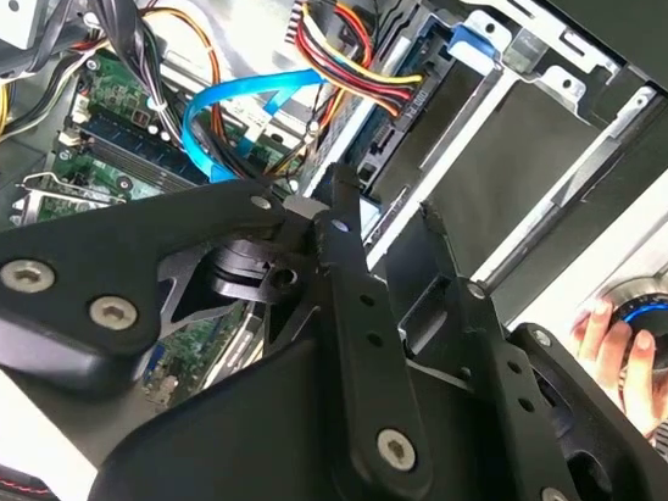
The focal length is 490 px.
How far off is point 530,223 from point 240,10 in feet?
0.75

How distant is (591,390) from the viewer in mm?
101

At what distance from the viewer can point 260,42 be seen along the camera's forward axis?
31.6 centimetres

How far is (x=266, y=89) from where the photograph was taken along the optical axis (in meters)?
0.22

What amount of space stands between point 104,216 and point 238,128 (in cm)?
25.1

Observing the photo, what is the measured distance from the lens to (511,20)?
0.531 ft

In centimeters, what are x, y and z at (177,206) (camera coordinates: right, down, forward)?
(-3.0, -0.9, 9.5)

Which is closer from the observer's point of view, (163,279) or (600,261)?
(163,279)

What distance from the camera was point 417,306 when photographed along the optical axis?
126mm

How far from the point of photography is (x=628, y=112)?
0.548 ft

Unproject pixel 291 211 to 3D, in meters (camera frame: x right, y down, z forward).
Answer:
(-0.010, -0.009, 0.115)

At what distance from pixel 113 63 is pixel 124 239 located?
28.2 cm

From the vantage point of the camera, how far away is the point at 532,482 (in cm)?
6.7

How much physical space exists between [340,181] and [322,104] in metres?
0.17

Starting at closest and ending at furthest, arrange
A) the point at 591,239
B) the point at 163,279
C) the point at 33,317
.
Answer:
the point at 33,317, the point at 163,279, the point at 591,239

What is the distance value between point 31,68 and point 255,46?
5.22 inches

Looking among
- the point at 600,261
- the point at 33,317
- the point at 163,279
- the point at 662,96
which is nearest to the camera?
the point at 33,317

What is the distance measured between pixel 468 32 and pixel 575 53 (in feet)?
0.12

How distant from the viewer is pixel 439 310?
0.410ft

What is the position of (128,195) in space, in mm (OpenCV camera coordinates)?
(-154, -41, 365)

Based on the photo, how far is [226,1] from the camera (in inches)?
11.94

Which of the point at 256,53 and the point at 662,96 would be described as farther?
the point at 256,53

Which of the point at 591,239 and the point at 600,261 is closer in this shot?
the point at 591,239
